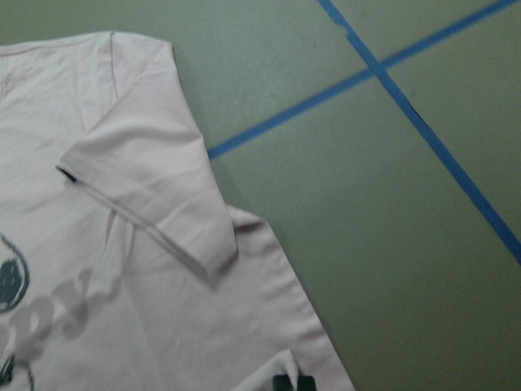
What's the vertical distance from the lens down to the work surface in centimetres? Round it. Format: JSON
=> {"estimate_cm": 28}
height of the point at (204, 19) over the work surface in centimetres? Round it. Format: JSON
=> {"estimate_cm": 0}
